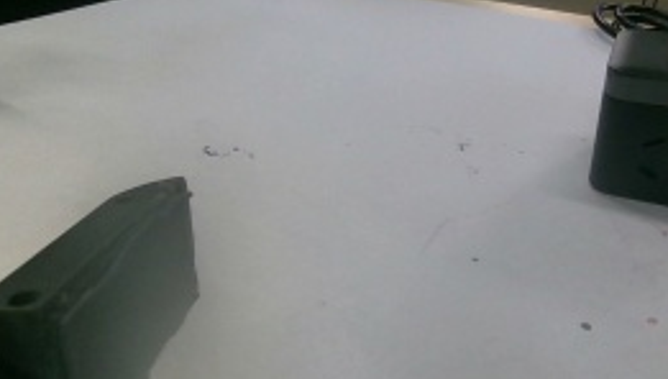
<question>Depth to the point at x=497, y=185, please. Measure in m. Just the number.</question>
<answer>0.245</answer>
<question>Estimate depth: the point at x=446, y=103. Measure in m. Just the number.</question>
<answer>0.322</answer>
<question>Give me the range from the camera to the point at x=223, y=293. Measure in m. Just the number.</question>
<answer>0.205</answer>
